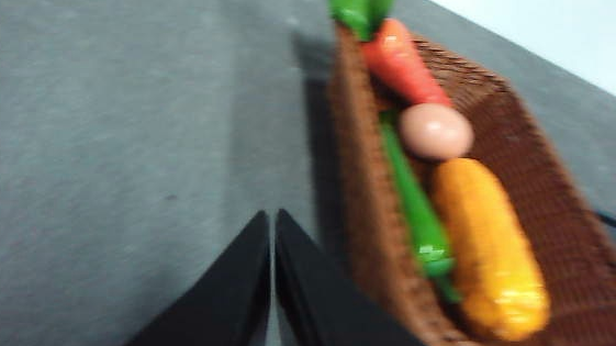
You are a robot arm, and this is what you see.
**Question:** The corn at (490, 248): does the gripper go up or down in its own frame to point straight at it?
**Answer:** down

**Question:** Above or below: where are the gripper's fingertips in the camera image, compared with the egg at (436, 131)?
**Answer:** below

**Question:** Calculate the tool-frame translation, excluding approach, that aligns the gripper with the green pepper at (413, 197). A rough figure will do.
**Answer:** 8 cm right, then 9 cm down

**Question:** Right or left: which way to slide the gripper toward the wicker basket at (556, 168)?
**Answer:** right

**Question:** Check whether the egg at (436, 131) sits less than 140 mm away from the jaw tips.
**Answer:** nope

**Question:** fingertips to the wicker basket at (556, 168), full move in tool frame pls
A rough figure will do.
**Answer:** 22 cm right, then 11 cm down, then 24 cm forward

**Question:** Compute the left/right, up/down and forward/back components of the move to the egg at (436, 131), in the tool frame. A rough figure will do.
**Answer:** 12 cm right, then 8 cm down, then 24 cm forward

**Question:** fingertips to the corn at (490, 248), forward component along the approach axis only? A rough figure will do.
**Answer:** 13 cm

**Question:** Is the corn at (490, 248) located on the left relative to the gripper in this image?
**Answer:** nope

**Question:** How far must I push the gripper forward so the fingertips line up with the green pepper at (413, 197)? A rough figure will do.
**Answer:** 16 cm

